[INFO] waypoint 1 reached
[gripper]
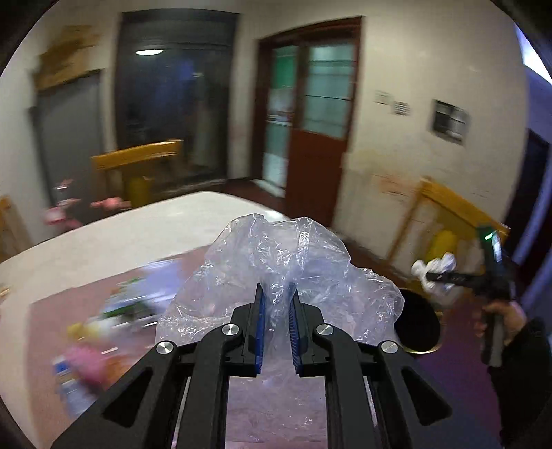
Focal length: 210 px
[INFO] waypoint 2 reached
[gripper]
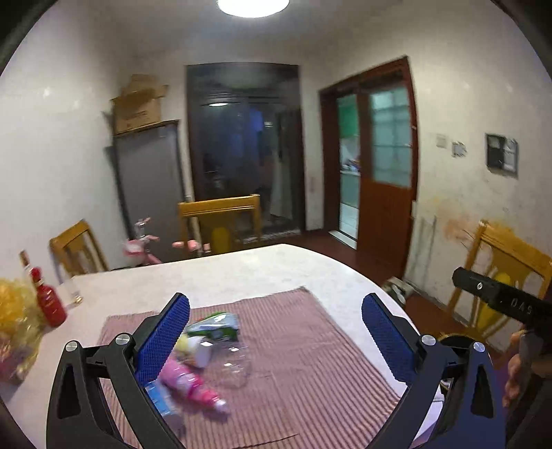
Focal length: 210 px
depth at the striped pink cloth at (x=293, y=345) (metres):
0.40
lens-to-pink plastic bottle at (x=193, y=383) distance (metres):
0.26
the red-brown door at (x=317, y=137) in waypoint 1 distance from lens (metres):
1.85
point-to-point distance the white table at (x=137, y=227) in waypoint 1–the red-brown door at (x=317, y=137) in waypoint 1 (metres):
1.78
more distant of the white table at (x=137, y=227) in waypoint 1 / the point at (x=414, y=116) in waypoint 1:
point at (x=414, y=116) in waypoint 1
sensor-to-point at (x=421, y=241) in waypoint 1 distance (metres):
0.68
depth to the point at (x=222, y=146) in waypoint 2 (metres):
2.54
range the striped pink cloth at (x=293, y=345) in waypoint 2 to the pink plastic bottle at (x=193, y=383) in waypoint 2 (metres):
0.22
